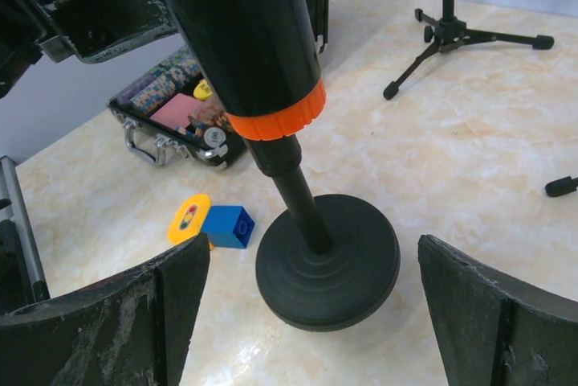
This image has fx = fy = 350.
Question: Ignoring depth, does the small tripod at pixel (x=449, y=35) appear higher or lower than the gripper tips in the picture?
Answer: higher

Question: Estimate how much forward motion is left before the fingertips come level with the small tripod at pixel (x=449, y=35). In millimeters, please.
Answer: 367 mm

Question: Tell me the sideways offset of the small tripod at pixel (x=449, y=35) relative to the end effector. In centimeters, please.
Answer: right: 16.9 cm

